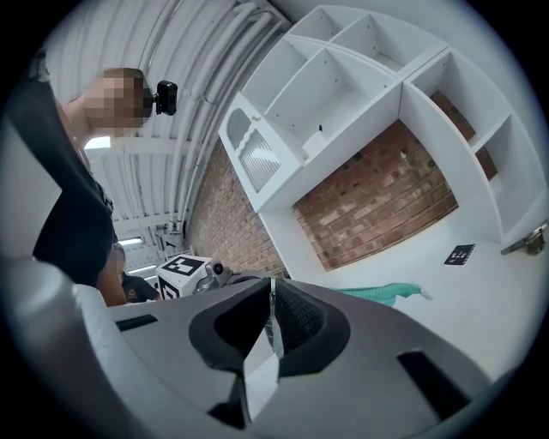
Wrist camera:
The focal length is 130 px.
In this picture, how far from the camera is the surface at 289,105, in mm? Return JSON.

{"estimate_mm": 466}

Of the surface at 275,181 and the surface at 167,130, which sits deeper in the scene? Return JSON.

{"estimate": "surface at 167,130"}

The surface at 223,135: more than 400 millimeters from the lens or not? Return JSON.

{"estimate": true}

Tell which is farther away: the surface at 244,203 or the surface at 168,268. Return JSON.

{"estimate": "surface at 244,203"}

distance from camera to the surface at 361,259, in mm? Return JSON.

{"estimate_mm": 582}

